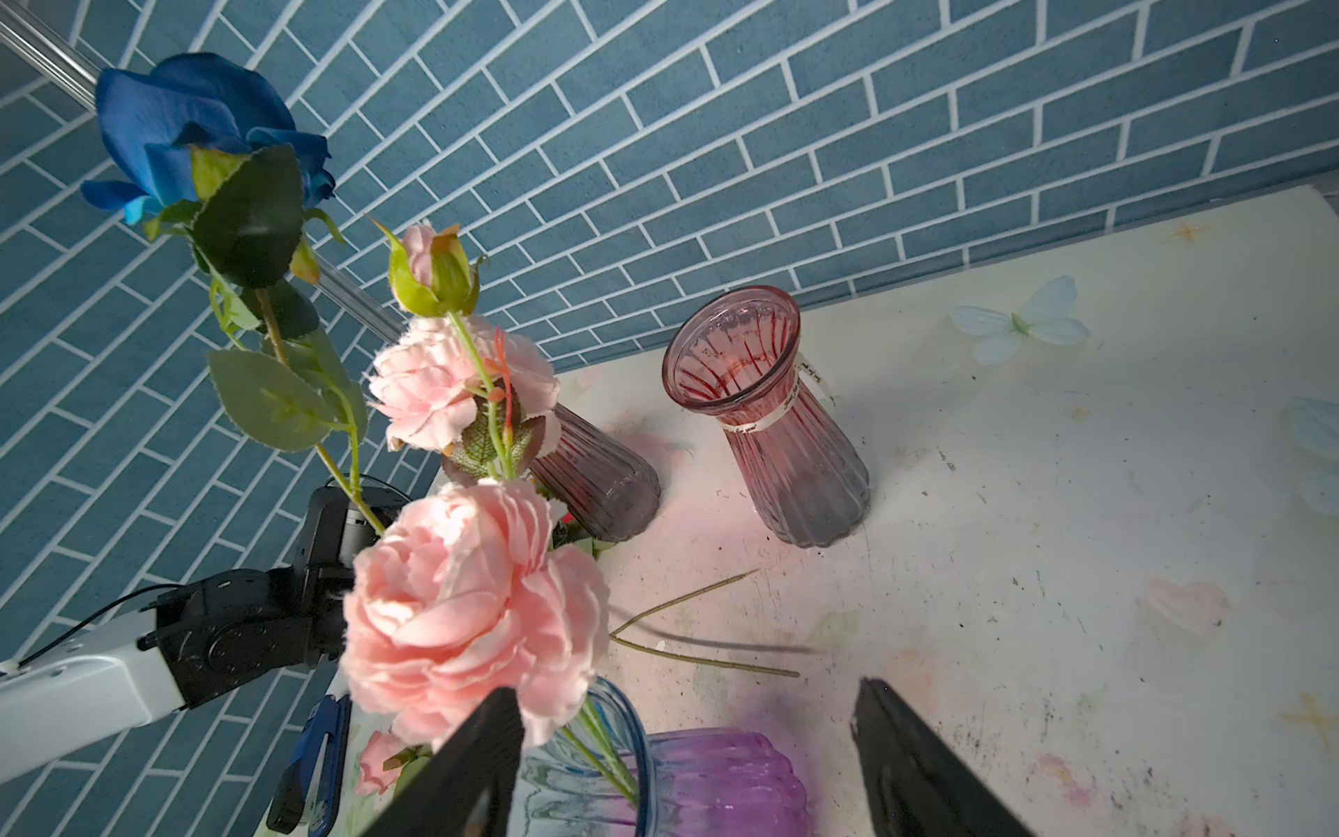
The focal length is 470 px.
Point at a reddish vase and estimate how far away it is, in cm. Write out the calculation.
Position in the image: (607, 483)
Edge pixels: (571, 512), (618, 442)
Size in pixels = √((618 - 571)² + (512 - 442)²) = 84 px
Physical size ≈ 8.9 cm
Depth = focal length · physical size / size in pixels = 470 · 8.9 / 84 = 49.8 cm
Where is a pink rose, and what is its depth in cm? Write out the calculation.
Position in the image: (471, 612)
Edge pixels: (344, 615), (606, 615)
Size in pixels = 606 - 344 = 262 px
Physical size ≈ 7.2 cm
Depth = focal length · physical size / size in pixels = 470 · 7.2 / 262 = 12.9 cm
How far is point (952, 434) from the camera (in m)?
0.43
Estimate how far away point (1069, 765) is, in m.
0.29
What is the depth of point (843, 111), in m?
0.45
